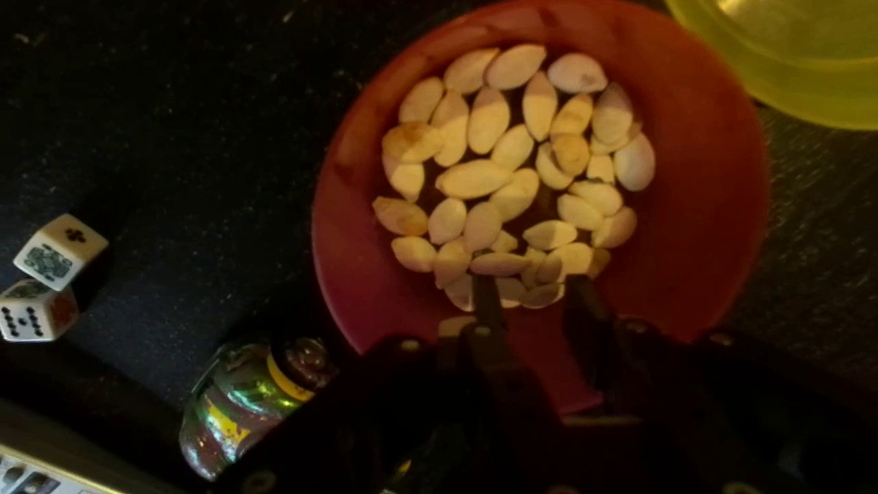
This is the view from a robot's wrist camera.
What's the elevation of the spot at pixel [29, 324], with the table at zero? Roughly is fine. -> About 17 millimeters
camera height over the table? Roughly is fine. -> About 161 millimeters
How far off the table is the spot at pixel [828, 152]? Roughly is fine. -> About 0 millimeters
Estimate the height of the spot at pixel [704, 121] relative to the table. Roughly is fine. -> About 28 millimeters
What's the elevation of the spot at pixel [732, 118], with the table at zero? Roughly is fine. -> About 35 millimeters
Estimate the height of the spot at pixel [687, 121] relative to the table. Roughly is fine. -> About 23 millimeters
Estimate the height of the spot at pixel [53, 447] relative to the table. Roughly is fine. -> About 17 millimeters
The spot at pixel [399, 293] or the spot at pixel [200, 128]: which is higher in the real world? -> The spot at pixel [399, 293]
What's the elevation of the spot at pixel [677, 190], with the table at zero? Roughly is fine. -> About 19 millimeters
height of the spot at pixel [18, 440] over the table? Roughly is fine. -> About 20 millimeters
